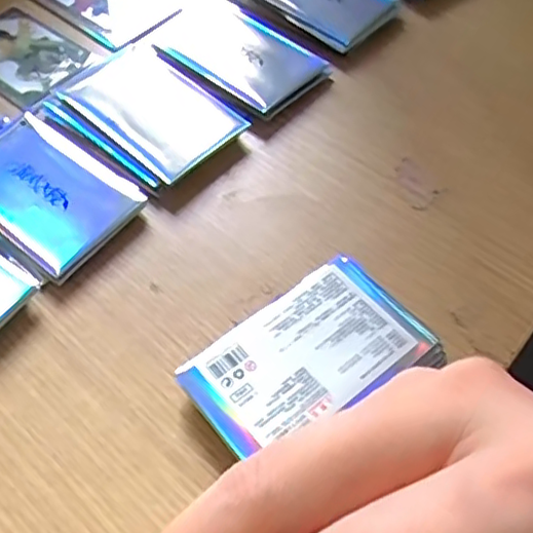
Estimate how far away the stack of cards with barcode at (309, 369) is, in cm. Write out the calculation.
Opposite edges: (217, 433), (399, 302)
Actual size ≈ 9.5 cm
Size in the image = √((399 − 217)² + (433 − 302)²) = 224 px
Focal length ≈ 650 px
Depth = focal length × actual size ÷ size in the image = 650 × 9.5 ÷ 224 = 27.6 cm
